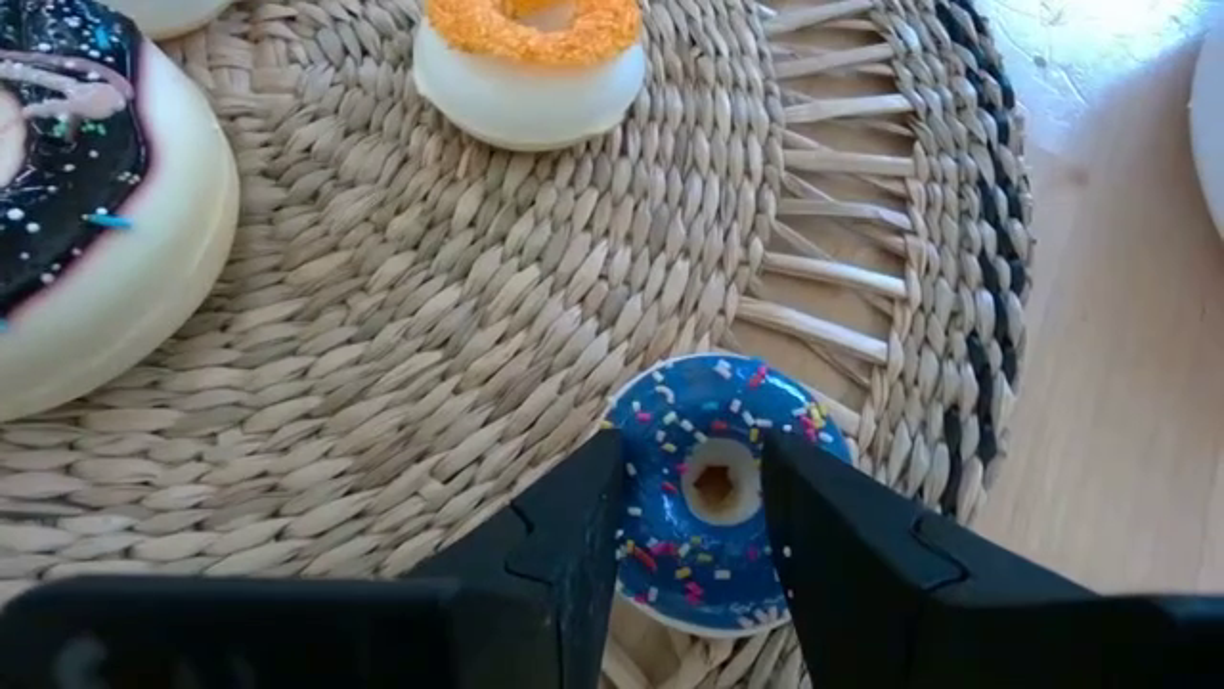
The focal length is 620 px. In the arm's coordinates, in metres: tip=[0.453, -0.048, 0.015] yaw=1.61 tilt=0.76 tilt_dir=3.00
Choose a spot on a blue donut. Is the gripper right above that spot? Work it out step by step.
Blue donut: pixel (691, 412)
Going straight down, the gripper lands at: (669, 461)
Offset right in the image ≈ 0.003 m
Offset up in the image ≈ 0.008 m
Image right, in the arm's axes = (cos(yaw), sin(yaw)) = (cos(1.61), sin(1.61)) = (-0.039, 0.999)
Image up, in the arm's axes = (-sin(yaw), cos(yaw)) = (-0.999, -0.039)
Move = offset right * image right + offset up * image up = 0.003 * (-0.039, 0.999) + 0.008 * (-0.999, -0.039) = (-0.008, 0.003) m
New position = tip + move = (0.453, -0.048) + (-0.008, 0.003) = (0.445, -0.045) m
Length of the move = sqrt((-0.008)^2 + 0.003^2) = 0.009 m
Lined up (within 0.02 m)? 0.009 < 0.02, so yes
